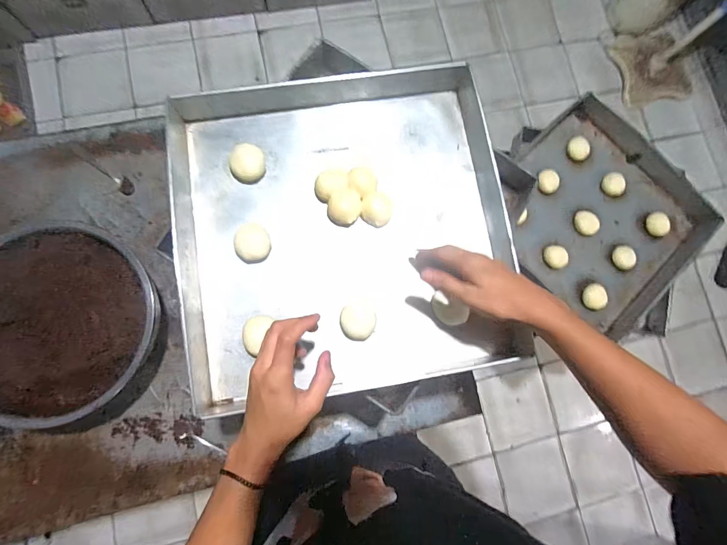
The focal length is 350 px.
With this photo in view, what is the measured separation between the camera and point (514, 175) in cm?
57.9

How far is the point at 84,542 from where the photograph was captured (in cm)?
138.5

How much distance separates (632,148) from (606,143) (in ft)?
0.219

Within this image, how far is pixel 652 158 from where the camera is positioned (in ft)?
2.907

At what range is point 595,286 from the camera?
32.48 inches

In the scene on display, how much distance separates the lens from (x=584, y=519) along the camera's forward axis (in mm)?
1392

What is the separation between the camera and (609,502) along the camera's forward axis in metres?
1.332

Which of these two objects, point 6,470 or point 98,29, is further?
point 98,29

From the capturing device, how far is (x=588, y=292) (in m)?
0.828

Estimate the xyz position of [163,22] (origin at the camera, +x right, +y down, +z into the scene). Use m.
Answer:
(-0.932, -1.164, 1.637)

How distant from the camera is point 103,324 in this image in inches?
25.18

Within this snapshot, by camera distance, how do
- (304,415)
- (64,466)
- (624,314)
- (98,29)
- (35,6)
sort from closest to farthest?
(304,415) < (64,466) < (624,314) < (35,6) < (98,29)

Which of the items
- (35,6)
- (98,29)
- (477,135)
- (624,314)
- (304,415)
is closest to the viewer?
(304,415)

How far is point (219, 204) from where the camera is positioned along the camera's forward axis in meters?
0.547

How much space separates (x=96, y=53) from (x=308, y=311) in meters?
1.909

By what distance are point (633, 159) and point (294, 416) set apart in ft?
3.364

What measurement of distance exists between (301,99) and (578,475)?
5.578 feet

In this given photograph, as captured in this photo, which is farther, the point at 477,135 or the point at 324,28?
the point at 324,28

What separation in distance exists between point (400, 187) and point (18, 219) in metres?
0.847

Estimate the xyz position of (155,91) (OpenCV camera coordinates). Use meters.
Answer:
(-0.960, -0.836, 1.622)

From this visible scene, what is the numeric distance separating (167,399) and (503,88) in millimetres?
1871

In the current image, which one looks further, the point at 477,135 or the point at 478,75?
the point at 478,75

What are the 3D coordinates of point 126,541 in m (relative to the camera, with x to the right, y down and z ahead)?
(-0.921, 1.041, 1.364)
